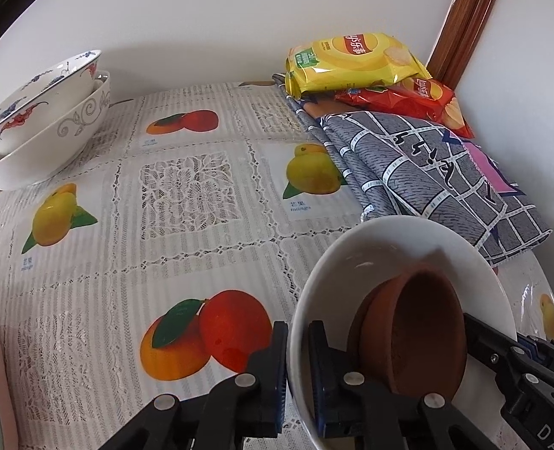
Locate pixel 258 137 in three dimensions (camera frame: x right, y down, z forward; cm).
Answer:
(-2.0, -9.2, 26.4)

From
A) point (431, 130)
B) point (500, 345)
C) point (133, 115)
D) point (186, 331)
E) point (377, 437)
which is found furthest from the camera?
point (133, 115)

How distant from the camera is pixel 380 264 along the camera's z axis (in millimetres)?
118

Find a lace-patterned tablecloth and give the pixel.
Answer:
(183, 187)

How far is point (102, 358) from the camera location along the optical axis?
0.120 metres

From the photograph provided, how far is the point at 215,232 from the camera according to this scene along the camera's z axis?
186mm

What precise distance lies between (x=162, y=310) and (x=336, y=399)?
121 millimetres

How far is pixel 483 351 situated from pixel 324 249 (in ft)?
0.418

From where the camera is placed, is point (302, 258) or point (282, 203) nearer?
point (302, 258)

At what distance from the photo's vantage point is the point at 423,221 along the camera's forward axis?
0.113 m

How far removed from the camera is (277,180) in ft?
0.739

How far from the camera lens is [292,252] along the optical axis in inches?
7.20

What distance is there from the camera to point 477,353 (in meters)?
0.092

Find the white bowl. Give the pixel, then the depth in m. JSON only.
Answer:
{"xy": [407, 242], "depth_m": 0.118}

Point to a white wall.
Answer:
(217, 17)

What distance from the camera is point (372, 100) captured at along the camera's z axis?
1.021ft

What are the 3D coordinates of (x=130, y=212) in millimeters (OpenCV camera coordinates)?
(-118, -14, 188)

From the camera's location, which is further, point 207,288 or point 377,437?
point 207,288

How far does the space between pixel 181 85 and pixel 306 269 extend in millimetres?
346

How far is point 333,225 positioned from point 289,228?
3.7 cm
